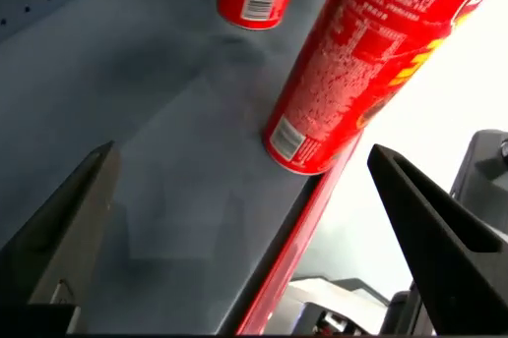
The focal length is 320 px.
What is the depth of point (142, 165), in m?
0.244
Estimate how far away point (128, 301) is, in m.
0.198
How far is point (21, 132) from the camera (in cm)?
24.5
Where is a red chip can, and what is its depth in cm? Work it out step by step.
Pixel: (350, 80)
Edge pixels: (319, 15), (399, 88)
Span in the image = sqrt((399 - 319)^2 + (88 - 15)^2) = 108 px
True span ≈ 6.2 cm
Distance = focal length * true span / span in the image = 320 * 6.2 / 108 = 18.4 cm
